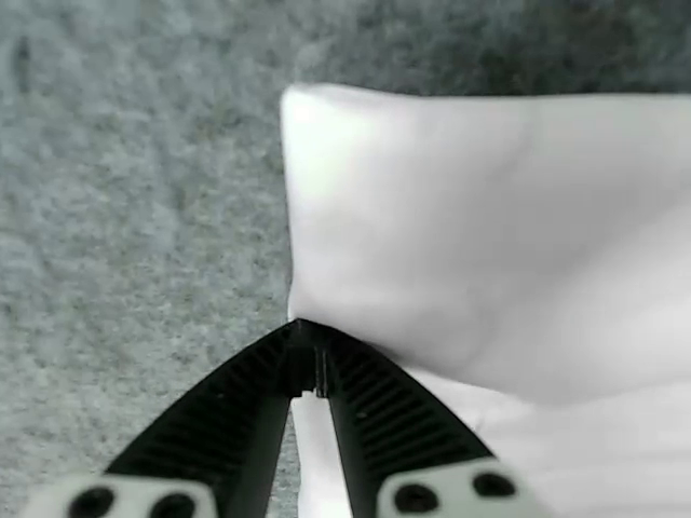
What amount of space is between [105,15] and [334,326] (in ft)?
0.259

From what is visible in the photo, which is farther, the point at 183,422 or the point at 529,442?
the point at 529,442

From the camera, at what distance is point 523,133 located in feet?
0.286

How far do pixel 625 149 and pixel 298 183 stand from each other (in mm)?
60

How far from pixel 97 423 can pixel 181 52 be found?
0.421ft

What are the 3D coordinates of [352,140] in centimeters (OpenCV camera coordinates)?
(0.4, -2.1, 9.0)

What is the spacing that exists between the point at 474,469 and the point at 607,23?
2.91 inches

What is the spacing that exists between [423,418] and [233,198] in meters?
0.057

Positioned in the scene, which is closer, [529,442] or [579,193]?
[579,193]

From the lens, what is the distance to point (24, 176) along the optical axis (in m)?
0.095

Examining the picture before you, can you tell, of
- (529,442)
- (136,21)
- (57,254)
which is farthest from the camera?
(529,442)

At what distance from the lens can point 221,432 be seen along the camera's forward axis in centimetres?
8.9

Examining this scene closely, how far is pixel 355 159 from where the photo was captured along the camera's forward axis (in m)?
0.092

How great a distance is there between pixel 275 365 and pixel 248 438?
0.074 ft

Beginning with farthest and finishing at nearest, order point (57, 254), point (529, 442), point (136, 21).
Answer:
point (529, 442) > point (57, 254) > point (136, 21)

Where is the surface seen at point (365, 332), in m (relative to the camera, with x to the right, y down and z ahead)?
(0.008, 0.020, 0.120)

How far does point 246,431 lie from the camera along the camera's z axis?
0.090 meters

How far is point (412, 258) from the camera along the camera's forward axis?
0.348ft

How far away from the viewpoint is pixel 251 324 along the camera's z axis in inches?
4.98

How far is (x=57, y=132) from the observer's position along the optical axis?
8.9 cm

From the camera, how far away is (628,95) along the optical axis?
0.278 feet

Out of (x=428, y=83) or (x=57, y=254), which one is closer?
(x=428, y=83)

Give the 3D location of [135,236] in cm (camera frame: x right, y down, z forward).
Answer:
(-4.3, -0.4, 10.6)
